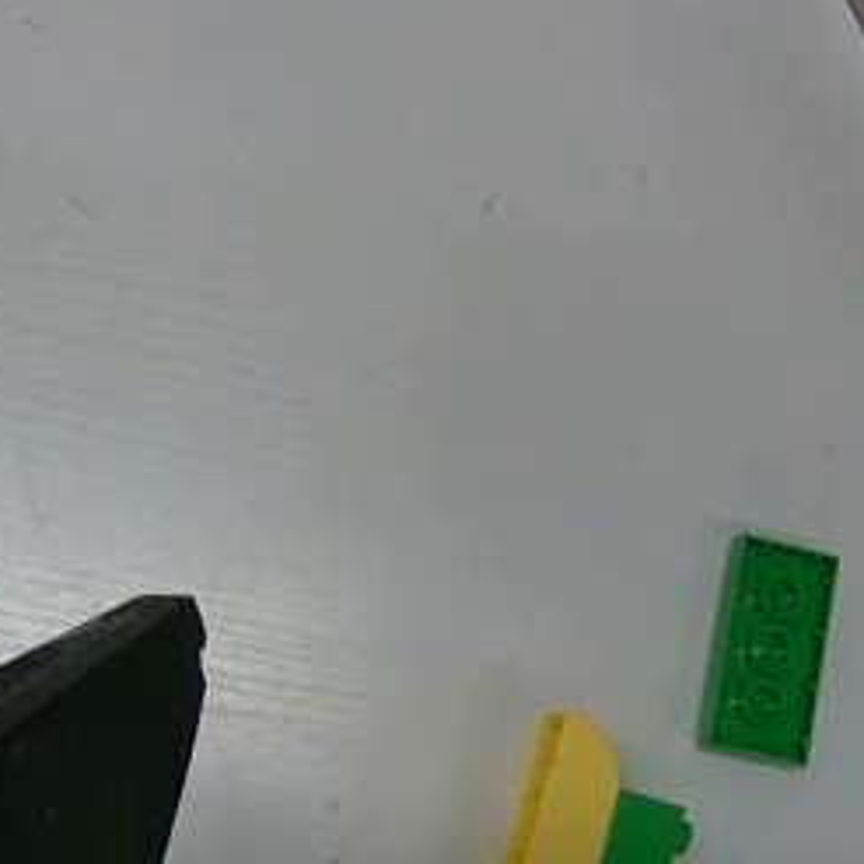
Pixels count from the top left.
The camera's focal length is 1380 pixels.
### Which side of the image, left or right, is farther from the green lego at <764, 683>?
left

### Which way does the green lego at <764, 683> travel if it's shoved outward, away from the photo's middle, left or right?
right

